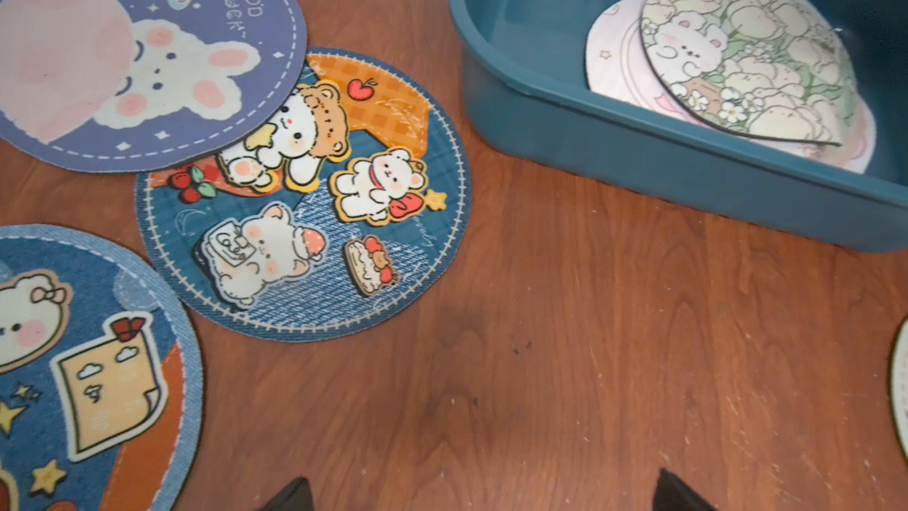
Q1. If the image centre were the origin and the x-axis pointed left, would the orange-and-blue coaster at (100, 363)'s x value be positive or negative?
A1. positive

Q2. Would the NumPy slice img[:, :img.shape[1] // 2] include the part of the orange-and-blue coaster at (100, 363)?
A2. yes

